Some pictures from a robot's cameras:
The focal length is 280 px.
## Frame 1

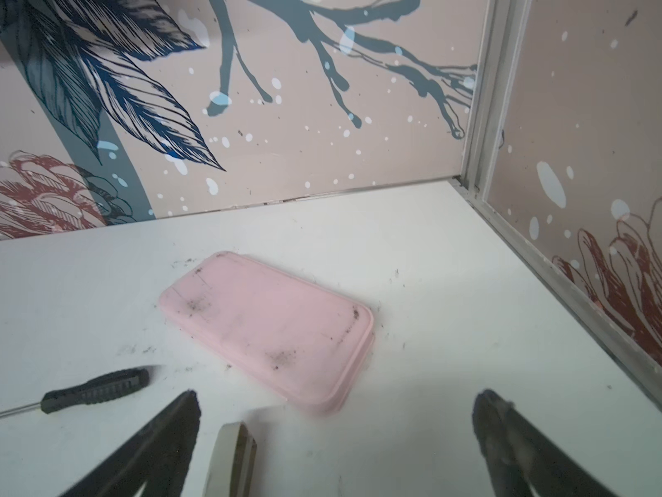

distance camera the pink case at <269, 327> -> Approx. 23.1 cm
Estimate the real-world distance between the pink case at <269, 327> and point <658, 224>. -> Approx. 34.0 cm
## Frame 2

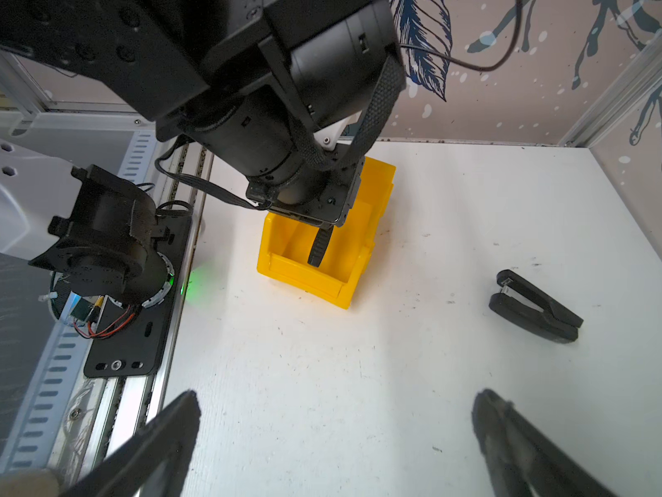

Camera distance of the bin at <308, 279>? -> Approx. 33.1 cm
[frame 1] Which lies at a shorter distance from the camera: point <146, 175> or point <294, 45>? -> Point <294, 45>
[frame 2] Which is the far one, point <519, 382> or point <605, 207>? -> Point <605, 207>
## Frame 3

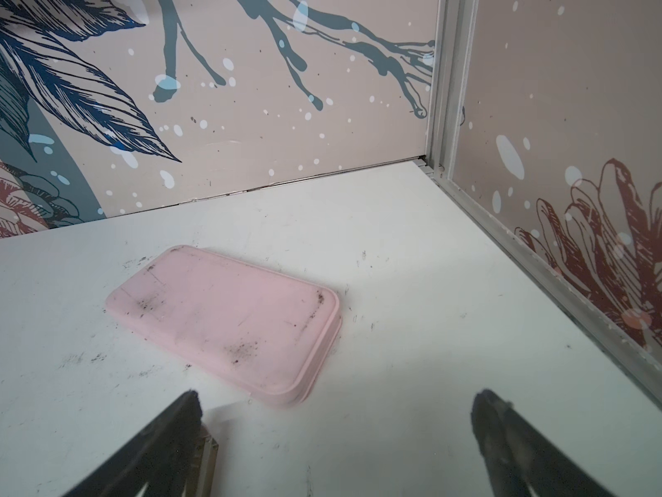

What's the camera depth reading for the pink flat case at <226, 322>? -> Approx. 21.6 cm
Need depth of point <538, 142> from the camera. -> Approx. 30.0 cm
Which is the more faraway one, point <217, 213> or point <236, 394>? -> Point <217, 213>
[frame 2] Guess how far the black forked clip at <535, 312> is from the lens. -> Approx. 34.0 cm
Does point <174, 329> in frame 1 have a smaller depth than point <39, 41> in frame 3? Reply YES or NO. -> YES
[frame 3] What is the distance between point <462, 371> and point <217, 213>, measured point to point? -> Approx. 35.1 cm
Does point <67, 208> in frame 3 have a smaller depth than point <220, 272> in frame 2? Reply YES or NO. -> NO
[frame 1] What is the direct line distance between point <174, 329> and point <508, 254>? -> Approx. 36.3 cm
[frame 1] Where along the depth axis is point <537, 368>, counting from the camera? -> Approx. 21.2 cm
